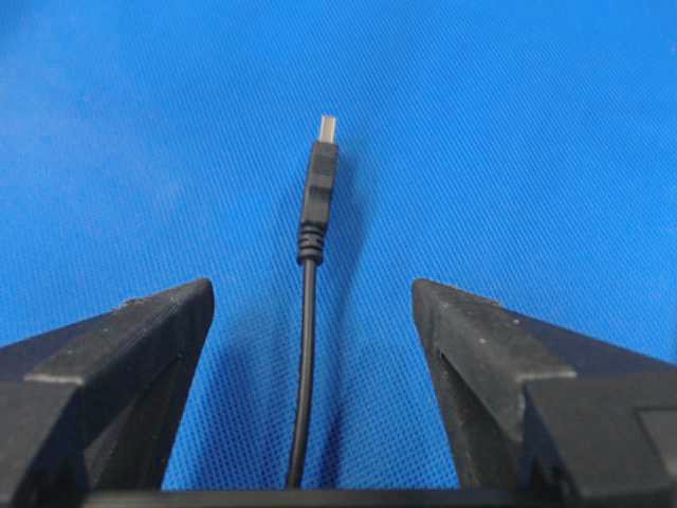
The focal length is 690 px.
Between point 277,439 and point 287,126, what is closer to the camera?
point 277,439

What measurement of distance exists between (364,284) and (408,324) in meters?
0.016

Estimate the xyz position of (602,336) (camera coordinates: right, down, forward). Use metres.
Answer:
(0.070, 0.019, 0.180)

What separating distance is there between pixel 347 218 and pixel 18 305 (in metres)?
0.091

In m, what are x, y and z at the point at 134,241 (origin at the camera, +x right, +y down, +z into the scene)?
(-0.055, -0.006, 0.190)

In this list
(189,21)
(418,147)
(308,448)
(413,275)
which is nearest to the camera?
(308,448)

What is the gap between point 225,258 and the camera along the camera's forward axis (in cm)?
18.8

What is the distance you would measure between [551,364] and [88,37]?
19.8 cm

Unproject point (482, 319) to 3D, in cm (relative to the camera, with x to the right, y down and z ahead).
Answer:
(2.4, 0.9, 11.3)

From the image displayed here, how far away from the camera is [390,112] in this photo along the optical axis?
216 mm

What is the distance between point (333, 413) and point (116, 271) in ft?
0.230

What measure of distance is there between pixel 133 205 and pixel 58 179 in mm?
24

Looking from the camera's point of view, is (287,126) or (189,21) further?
(189,21)

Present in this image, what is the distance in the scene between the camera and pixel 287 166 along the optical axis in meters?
0.205

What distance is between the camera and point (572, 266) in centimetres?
19.0

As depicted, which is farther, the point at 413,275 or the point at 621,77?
the point at 621,77

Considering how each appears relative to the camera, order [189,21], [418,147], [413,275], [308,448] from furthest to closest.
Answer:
[189,21] → [418,147] → [413,275] → [308,448]

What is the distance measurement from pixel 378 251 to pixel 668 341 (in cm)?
8.0

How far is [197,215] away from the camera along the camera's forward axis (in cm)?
19.5

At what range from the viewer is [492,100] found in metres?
0.220

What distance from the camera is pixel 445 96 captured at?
220mm

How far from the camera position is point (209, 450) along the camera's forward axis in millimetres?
163

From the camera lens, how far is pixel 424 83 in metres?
0.223
